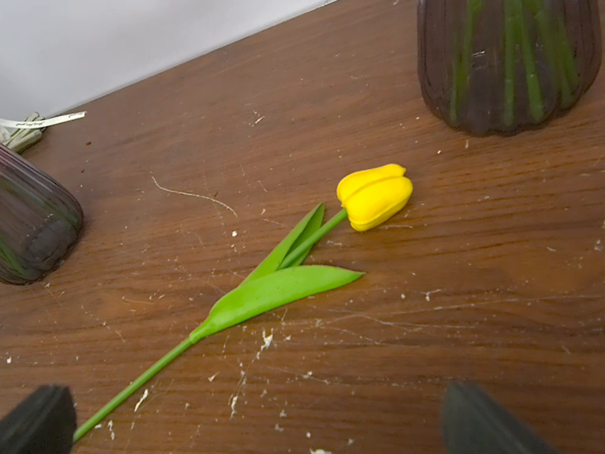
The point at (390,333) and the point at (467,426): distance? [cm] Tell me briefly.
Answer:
Around 13.7 cm, point to point.
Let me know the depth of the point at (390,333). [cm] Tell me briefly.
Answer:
It's about 23.2 cm away.
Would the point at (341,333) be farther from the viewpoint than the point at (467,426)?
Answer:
Yes
